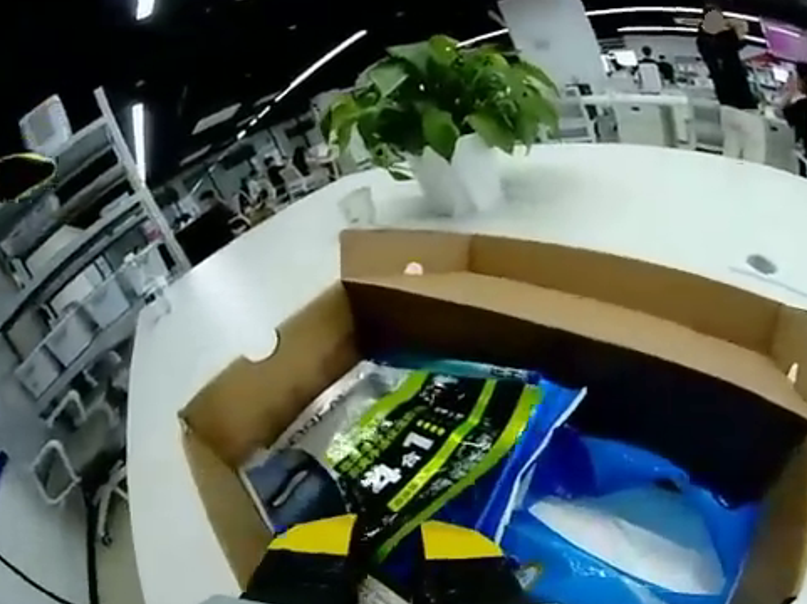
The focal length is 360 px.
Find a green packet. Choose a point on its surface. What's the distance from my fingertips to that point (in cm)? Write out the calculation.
Where the fingertips would meet: pixel (412, 497), depth ≈ 12.8 cm
Green packet: pixel (437, 433), depth ≈ 15.0 cm
Forward = object depth - fingertip depth = 15.0 - 12.8 = 2.2 cm
Right of the fingertips ≈ 1.2 cm
Down from the fingertips ≈ -2.0 cm
Distance = sqrt(forward^2 + right^2 + down^2) = sqrt(2.2^2 + 1.2^2 + (-2.0)^2) = 3.2 cm
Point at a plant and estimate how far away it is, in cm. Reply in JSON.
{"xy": [432, 93], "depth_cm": 38.6}
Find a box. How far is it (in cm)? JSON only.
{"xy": [687, 358], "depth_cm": 9.4}
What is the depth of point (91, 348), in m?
1.533
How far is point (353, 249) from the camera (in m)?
0.259
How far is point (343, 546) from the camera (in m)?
0.087
